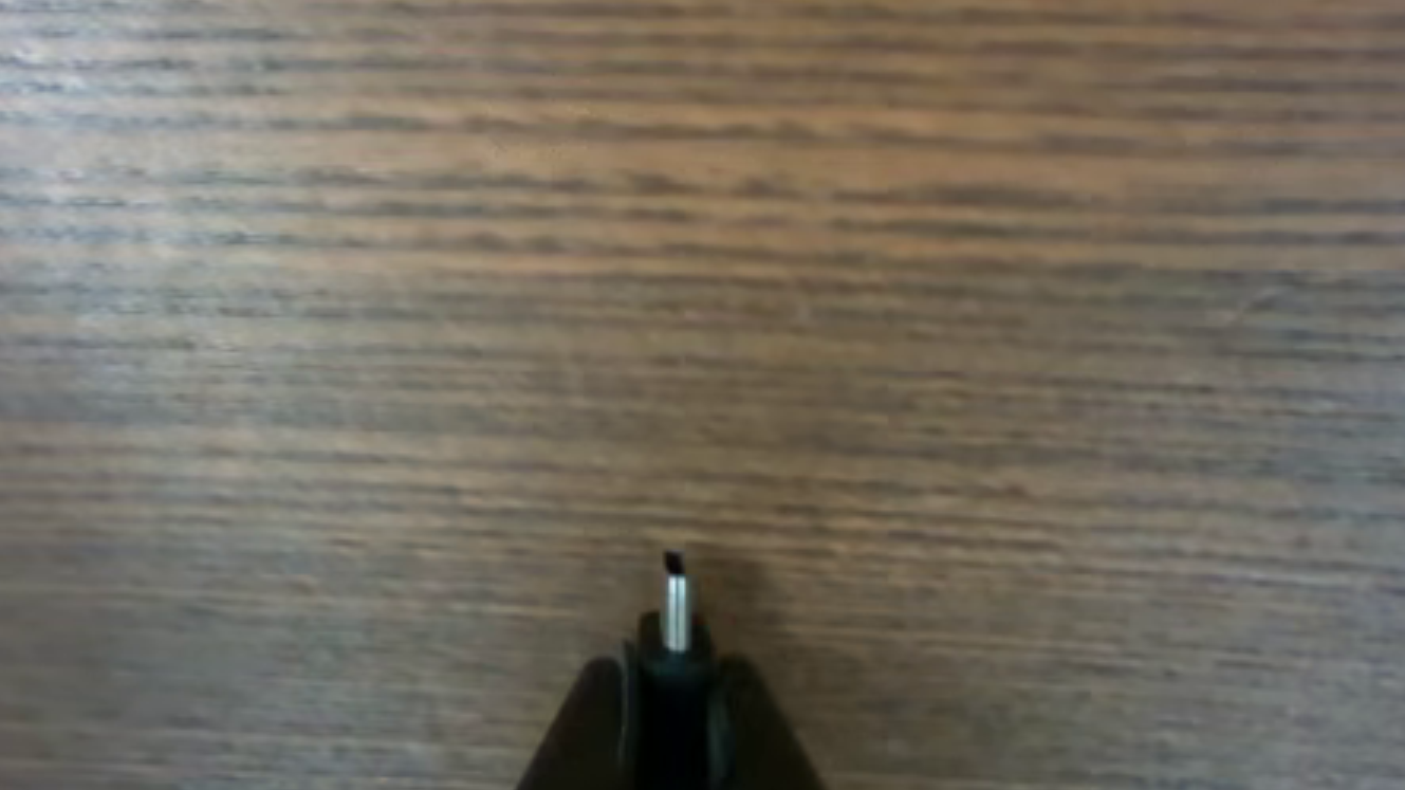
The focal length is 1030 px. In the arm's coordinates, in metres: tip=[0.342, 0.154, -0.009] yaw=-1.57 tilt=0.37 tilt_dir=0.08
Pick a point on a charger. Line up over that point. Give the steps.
Charger: at (670, 617)
Where the gripper would land: (674, 687)
Gap right in the picture ≈ 0.000 m
Gap up in the picture ≈ 0.009 m
Picture right, in the arm's axes = (cos(yaw), sin(yaw)) = (cos(-1.57), sin(-1.57)) = (0.001, -1.000)
Picture up, in the arm's axes = (-sin(yaw), cos(yaw)) = (1.000, 0.001)
Move = gap right × picture right + gap up × picture up = 0.000 × (0.001, -1.000) + 0.009 × (1.000, 0.001) = (0.009, 0.000) m
Goal = tip + move = (0.342, 0.154) + (0.009, 0.000) = (0.351, 0.154) m
Distance to move = √(0.009² + 0.000²) = 0.009 m
Lined up before moving (within 0.02 m)? 0.009 < 0.02, so yes
